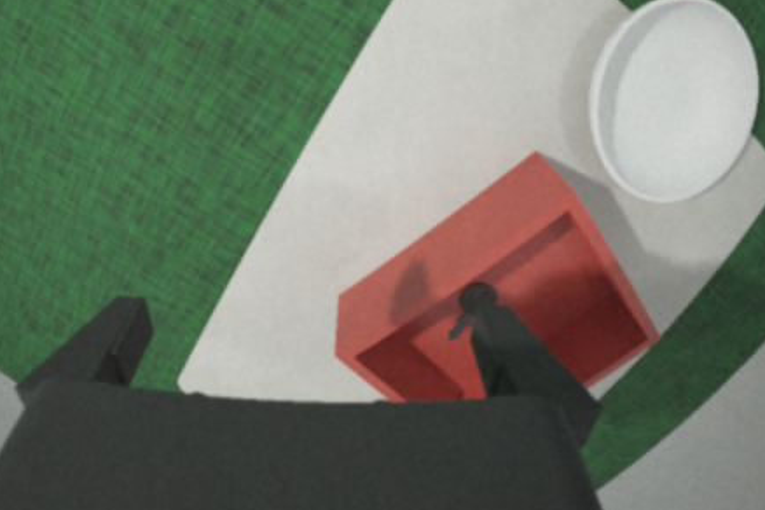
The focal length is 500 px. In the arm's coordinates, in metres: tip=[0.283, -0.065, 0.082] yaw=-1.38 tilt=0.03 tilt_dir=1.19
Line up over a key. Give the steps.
Key: pixel (468, 303)
Going straight down, the gripper lands at: (334, 144)
Gap right in the image ≈ 0.089 m
Gap up in the image ≈ -0.105 m
Image right, in the arm's axes = (cos(yaw), sin(yaw)) = (cos(-1.38), sin(-1.38)) = (0.190, -0.982)
Image up, in the arm's axes = (-sin(yaw), cos(yaw)) = (0.982, 0.190)
Move = gap right * image right + gap up * image up = 0.089 * (0.190, -0.982) + (-0.105) * (0.982, 0.190) = (-0.086, -0.107) m
Goal = tip + move = (0.283, -0.065) + (-0.086, -0.107) = (0.197, -0.172) m
Distance to move = sqrt((-0.086)^2 + (-0.107)^2) = 0.137 m
Lined up before moving (within 0.02 m)? 0.137 >= 0.02, so no
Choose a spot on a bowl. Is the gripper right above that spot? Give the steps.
Bowl: pixel (673, 98)
Going straight down, the gripper lands at: (334, 144)
Gap right in the image ≈ 0.208 m
Gap up in the image ≈ 0.040 m
Image right, in the arm's axes = (cos(yaw), sin(yaw)) = (cos(-1.38), sin(-1.38)) = (0.190, -0.982)
Image up, in the arm's axes = (-sin(yaw), cos(yaw)) = (0.982, 0.190)
Move = gap right * image right + gap up * image up = 0.208 * (0.190, -0.982) + 0.040 * (0.982, 0.190) = (0.079, -0.197) m
Goal = tip + move = (0.283, -0.065) + (0.079, -0.197) = (0.362, -0.262) m
Distance to move = sqrt(0.079^2 + (-0.197)^2) = 0.212 m
Lined up (within 0.02 m)? 0.212 >= 0.02, so no
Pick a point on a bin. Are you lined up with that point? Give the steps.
Bin: pixel (523, 280)
Going straight down, the gripper lands at: (334, 144)
Gap right in the image ≈ 0.125 m
Gap up in the image ≈ -0.089 m
Image right, in the arm's axes = (cos(yaw), sin(yaw)) = (cos(-1.38), sin(-1.38)) = (0.190, -0.982)
Image up, in the arm's axes = (-sin(yaw), cos(yaw)) = (0.982, 0.190)
Move = gap right * image right + gap up * image up = 0.125 * (0.190, -0.982) + (-0.089) * (0.982, 0.190) = (-0.064, -0.140) m
Goal = tip + move = (0.283, -0.065) + (-0.064, -0.140) = (0.219, -0.205) m
Distance to move = sqrt((-0.064)^2 + (-0.140)^2) = 0.154 m
Lined up (within 0.02 m)? 0.154 >= 0.02, so no
